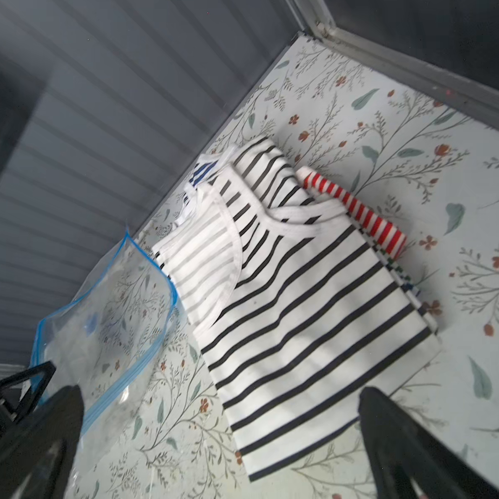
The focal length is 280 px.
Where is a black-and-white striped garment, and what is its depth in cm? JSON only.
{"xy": [319, 329], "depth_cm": 23.4}
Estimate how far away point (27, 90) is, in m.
0.450
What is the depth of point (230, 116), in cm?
56.6
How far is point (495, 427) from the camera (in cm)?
19.1
